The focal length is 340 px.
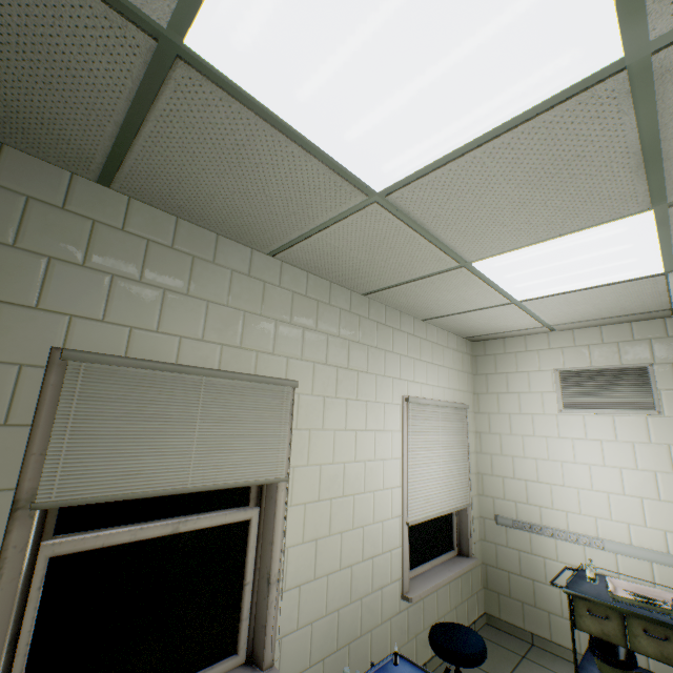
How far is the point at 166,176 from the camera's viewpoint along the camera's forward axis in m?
1.63

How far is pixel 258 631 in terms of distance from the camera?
204 centimetres

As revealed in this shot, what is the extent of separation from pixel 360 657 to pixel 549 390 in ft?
10.4

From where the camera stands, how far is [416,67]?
107 cm

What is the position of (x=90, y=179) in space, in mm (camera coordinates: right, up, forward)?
(-1222, 782, 1675)

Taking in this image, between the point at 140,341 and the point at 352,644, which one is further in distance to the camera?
the point at 352,644

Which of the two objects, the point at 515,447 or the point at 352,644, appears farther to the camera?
the point at 515,447

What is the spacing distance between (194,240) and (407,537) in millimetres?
3020

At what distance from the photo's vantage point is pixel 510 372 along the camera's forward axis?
4.20m

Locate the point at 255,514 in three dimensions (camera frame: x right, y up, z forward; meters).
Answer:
(-0.53, -1.16, 2.19)

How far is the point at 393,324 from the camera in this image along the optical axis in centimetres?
340

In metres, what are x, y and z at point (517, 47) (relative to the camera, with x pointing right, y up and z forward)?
(0.54, 0.86, 1.00)

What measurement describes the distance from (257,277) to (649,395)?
3813mm

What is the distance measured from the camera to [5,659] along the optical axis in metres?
1.35

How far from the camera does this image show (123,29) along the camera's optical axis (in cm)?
101

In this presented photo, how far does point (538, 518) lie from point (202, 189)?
446 centimetres

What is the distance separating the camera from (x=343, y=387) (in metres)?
2.77

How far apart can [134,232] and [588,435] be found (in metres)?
4.41

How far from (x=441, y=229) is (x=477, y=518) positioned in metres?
3.71

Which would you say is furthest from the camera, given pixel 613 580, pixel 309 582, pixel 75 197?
pixel 613 580

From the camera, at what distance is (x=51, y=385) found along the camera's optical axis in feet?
4.83

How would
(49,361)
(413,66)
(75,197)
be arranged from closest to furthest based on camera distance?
(413,66) < (49,361) < (75,197)

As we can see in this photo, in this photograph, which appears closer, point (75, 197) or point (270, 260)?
point (75, 197)
